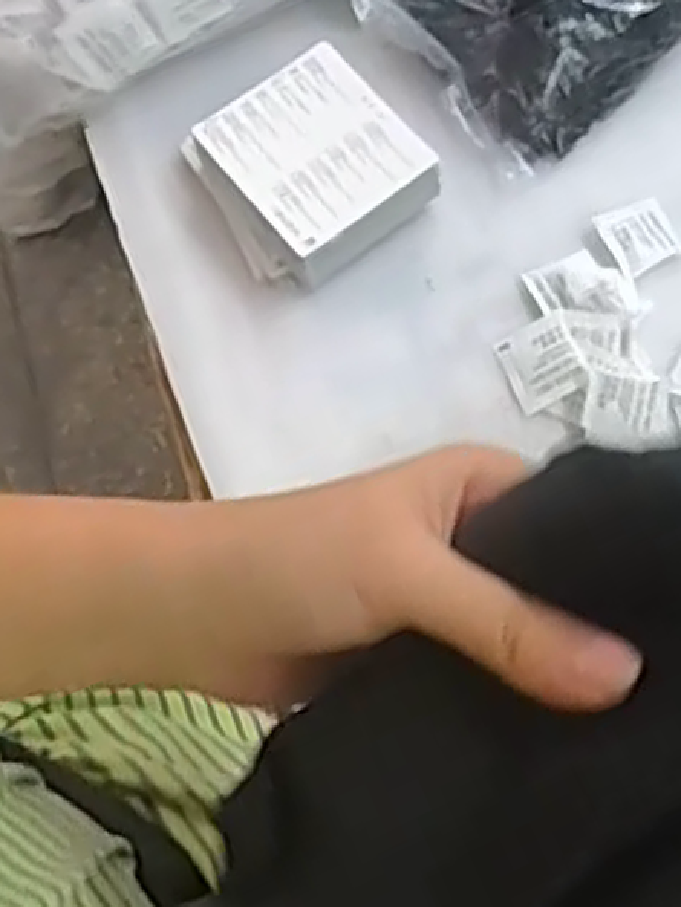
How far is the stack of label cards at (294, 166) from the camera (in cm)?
63.9
